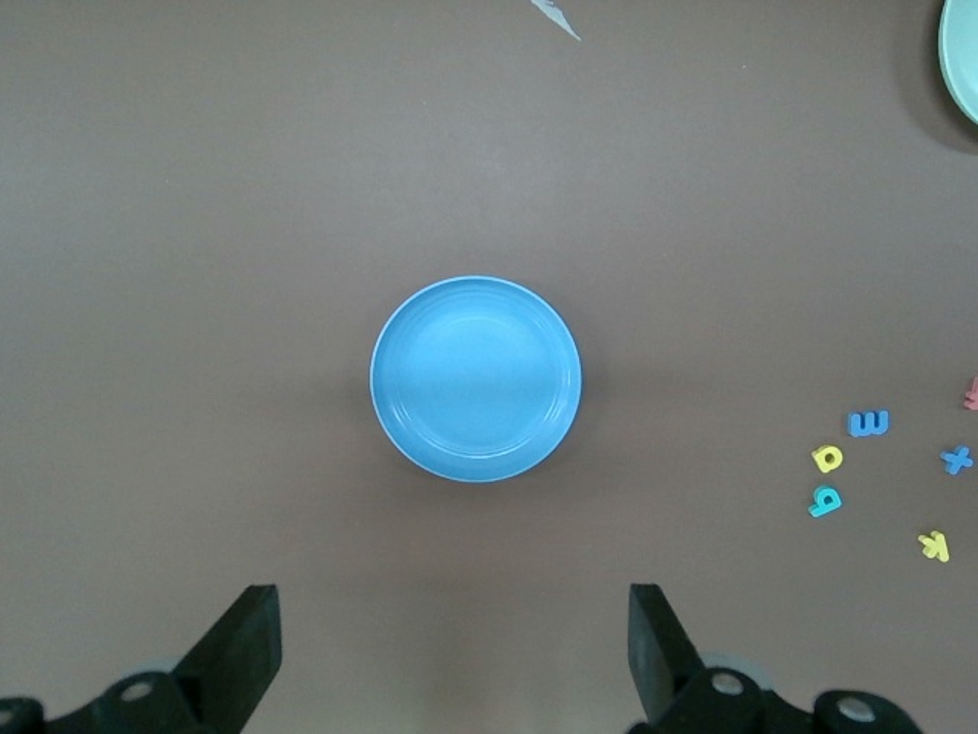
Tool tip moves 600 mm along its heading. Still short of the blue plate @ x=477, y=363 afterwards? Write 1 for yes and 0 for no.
0
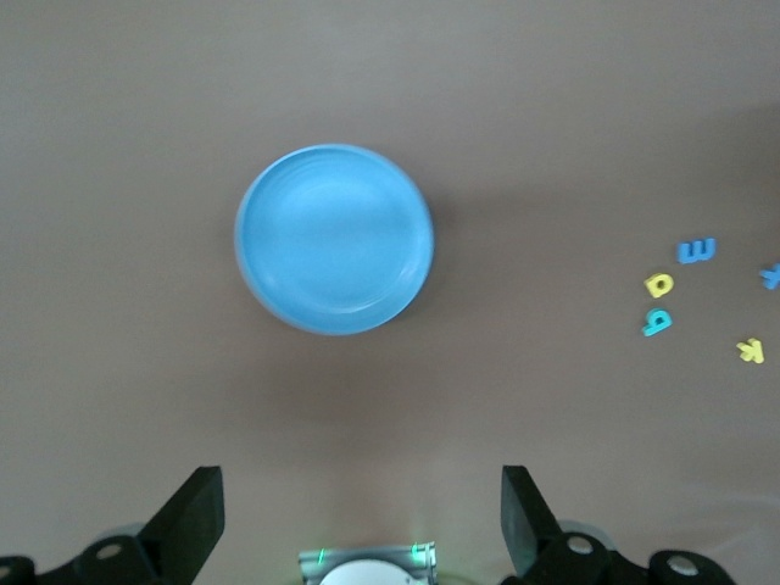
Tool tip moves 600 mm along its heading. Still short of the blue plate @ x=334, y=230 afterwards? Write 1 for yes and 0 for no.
0
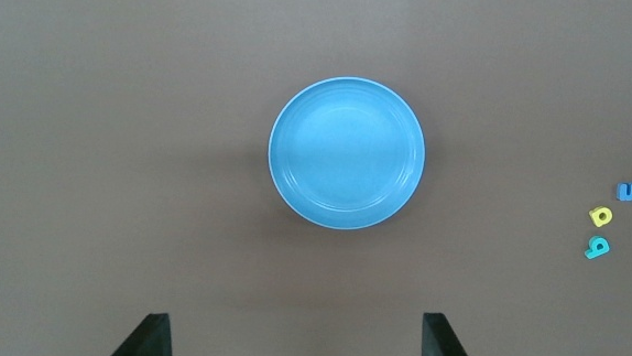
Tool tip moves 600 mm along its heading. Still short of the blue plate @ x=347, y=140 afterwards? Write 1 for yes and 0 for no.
0
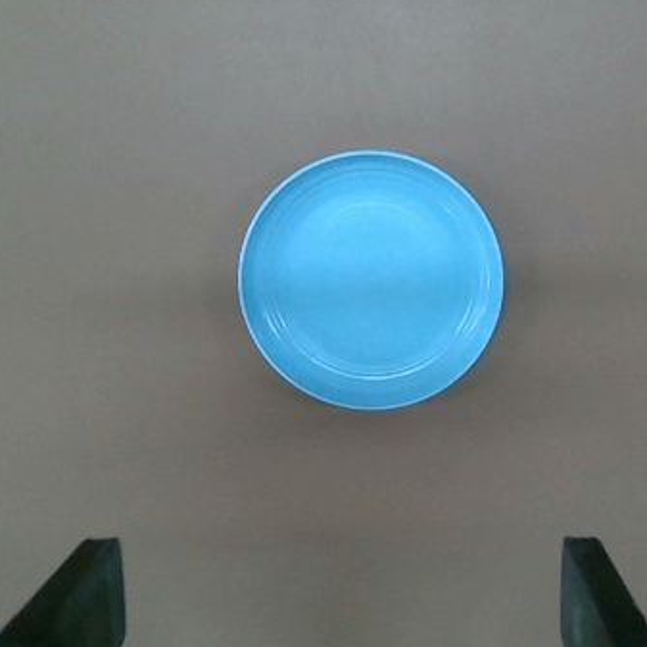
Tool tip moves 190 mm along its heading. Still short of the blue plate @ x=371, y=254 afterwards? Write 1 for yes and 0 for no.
1
